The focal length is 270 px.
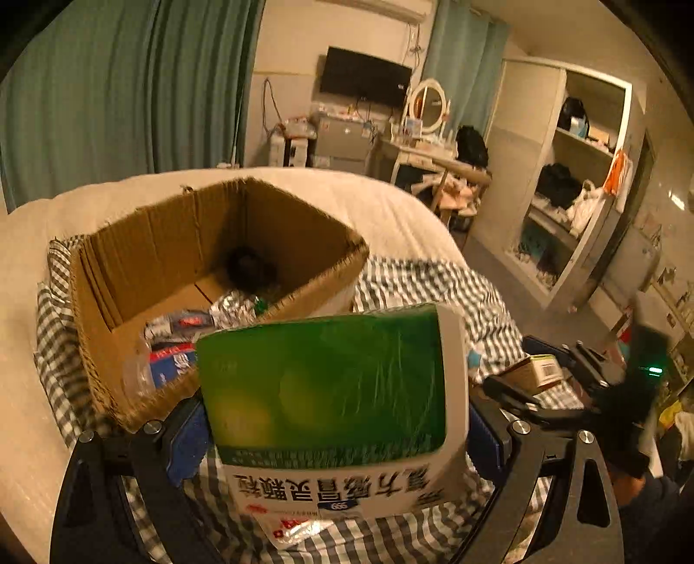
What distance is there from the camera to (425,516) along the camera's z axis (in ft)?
0.634

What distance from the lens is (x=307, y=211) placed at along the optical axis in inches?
12.05

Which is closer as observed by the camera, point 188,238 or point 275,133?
point 188,238

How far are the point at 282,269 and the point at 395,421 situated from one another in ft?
1.084

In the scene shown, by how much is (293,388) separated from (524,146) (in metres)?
2.689

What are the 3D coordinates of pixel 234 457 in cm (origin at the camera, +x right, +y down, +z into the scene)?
(-3.6, 5.6, 7.6)

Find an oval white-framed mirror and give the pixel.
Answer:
[427, 106]

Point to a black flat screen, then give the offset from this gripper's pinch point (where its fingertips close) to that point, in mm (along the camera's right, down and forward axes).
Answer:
(364,78), offset (222, -1826, 1508)

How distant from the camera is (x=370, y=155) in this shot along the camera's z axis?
2.050 meters

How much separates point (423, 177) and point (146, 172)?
2362mm

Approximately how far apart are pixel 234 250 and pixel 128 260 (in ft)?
0.552

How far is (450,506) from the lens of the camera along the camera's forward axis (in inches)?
8.02

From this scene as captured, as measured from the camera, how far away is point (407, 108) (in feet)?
5.980

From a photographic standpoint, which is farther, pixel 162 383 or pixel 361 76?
pixel 361 76

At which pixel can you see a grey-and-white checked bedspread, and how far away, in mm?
(433, 278), 475 mm

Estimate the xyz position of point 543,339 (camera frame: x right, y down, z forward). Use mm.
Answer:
(1448, 295, 1447)

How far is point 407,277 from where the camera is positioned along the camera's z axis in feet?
1.607

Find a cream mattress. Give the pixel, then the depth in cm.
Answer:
(381, 204), 57.7 cm

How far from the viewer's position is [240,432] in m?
0.076

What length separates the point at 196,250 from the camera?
0.347 meters
